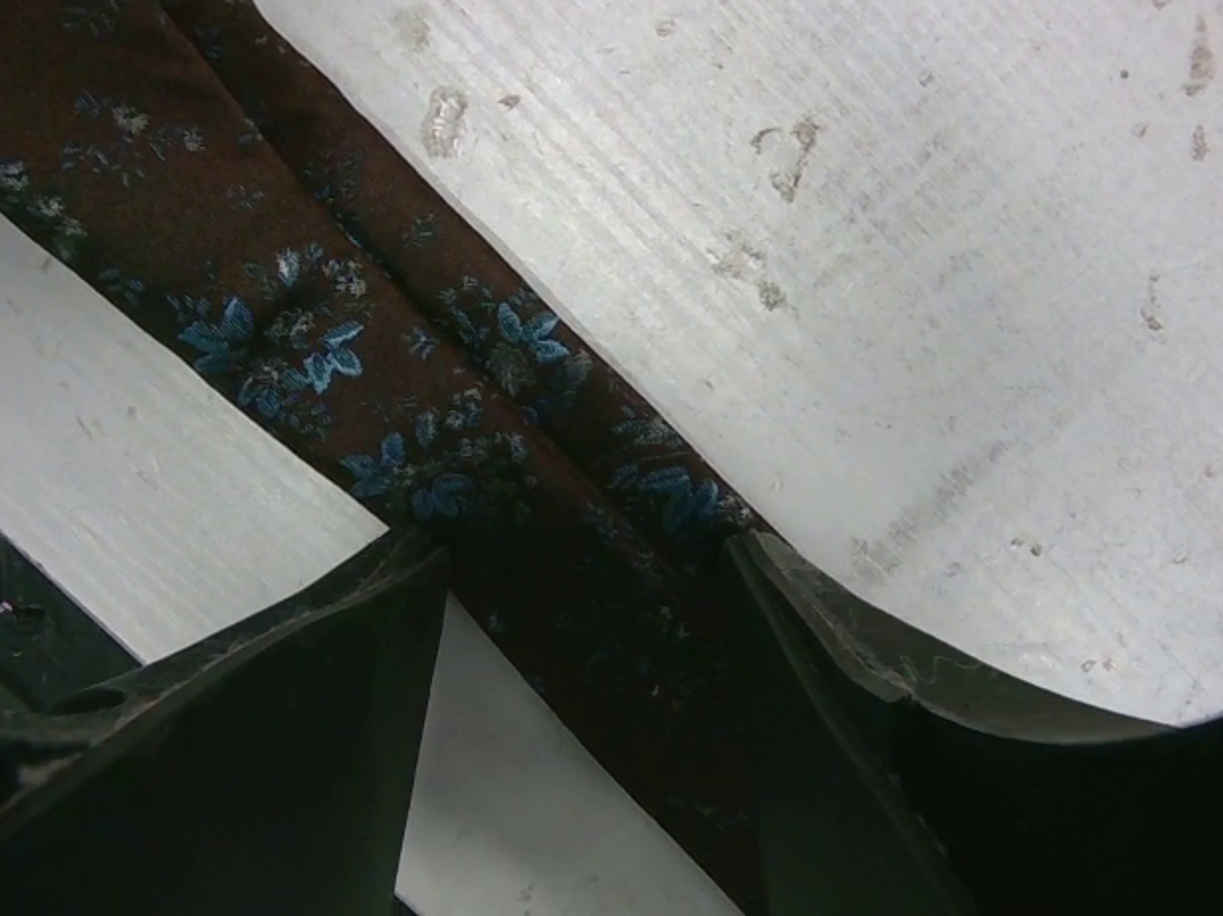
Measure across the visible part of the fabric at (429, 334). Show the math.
Actual span: about 4.7 cm
Opposite edges: (310, 462), (500, 259)
Apparent span = sqrt((500 - 310)^2 + (462 - 259)^2) = 278 px
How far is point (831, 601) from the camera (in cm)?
10.5
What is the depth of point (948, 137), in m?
0.151
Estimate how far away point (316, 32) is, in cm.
14.7
